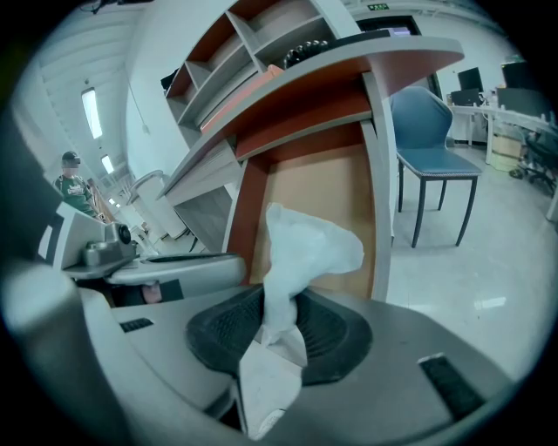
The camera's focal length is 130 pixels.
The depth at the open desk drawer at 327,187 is 18 centimeters.
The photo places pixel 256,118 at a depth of 15 centimeters.
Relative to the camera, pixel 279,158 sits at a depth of 24 centimeters.
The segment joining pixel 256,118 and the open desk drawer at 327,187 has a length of 14 centimeters.
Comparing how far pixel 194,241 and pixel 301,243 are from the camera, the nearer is pixel 301,243.
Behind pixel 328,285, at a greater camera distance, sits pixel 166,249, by 126 centimeters.
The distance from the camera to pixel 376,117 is 9 centimeters.
